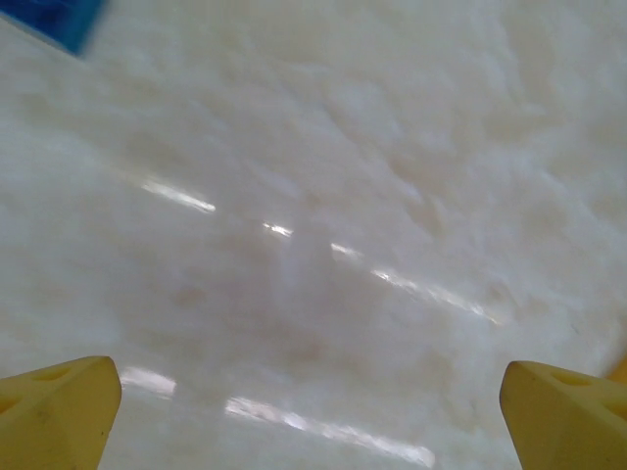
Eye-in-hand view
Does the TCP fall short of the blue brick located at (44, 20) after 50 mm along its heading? yes
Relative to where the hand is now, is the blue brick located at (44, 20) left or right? Left for the blue brick located at (44, 20).
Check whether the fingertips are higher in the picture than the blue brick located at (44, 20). No.
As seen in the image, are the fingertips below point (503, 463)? No.
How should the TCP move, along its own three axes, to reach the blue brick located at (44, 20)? Go 111 mm to the left, 84 mm up and 113 mm forward.
